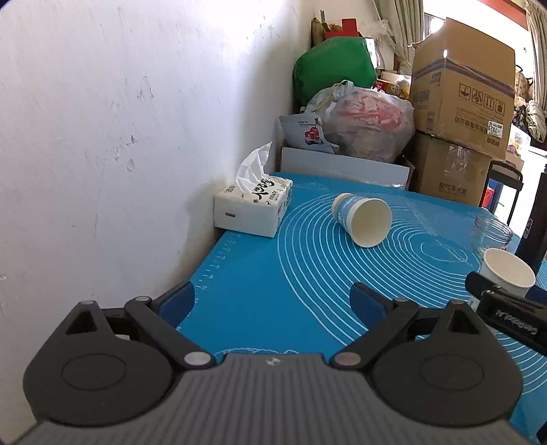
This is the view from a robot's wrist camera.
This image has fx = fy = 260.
Which is the closer of the two, the point at (433,34) or the point at (195,252)?
=> The point at (195,252)
How much further away from here is the point at (404,28) than the point at (423,84), in cm?
=> Approximately 62 centimeters
Tell me the distance from the camera to the point at (58,186). Give it in cm.
=> Approximately 11 centimeters
How far back from the lens is the point at (296,272), in cm?
=> Approximately 28 centimeters
Is the point at (161,57) more distant from the camera than 30 centimeters?
=> No
